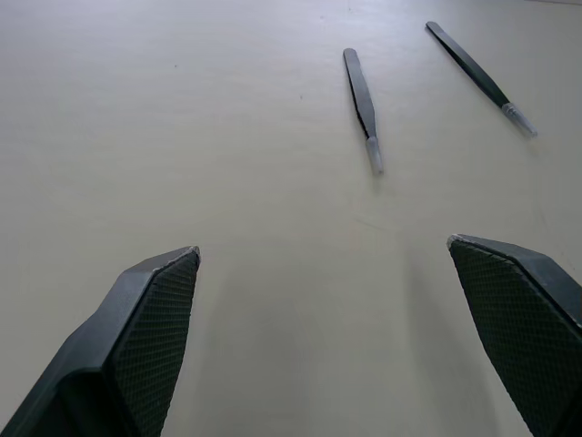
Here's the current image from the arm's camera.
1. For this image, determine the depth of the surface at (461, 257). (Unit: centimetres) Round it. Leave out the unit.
9
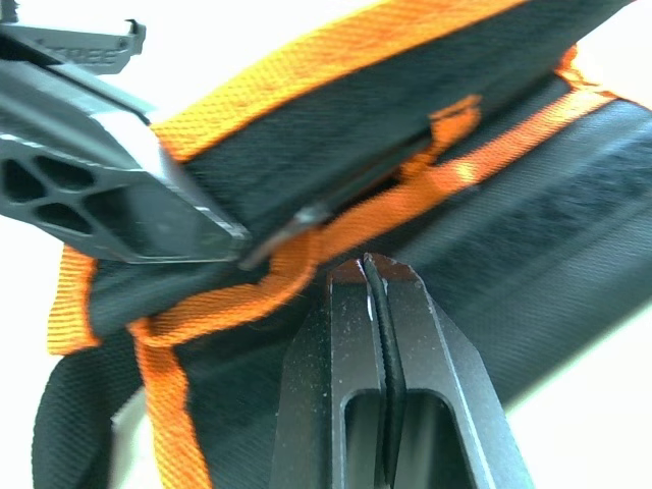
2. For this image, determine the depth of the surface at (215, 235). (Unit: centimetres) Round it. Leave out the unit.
7
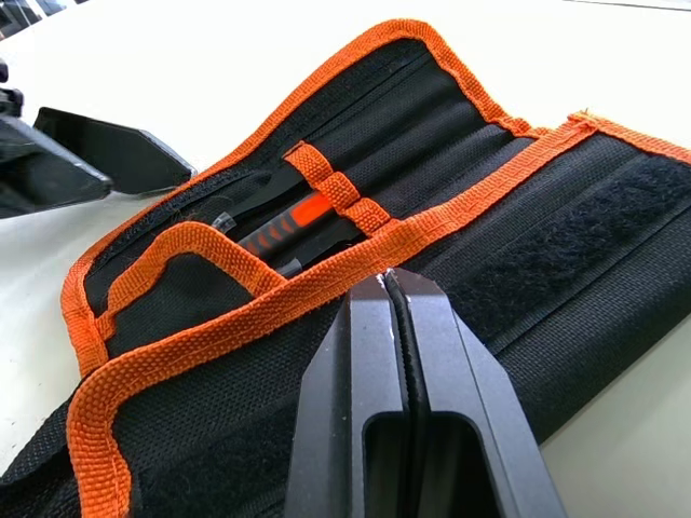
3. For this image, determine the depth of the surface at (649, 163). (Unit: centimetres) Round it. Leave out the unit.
12
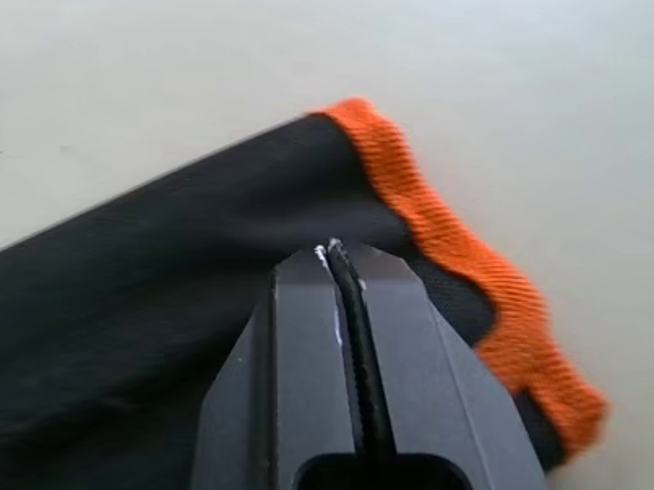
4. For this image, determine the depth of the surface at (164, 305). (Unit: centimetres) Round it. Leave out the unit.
10
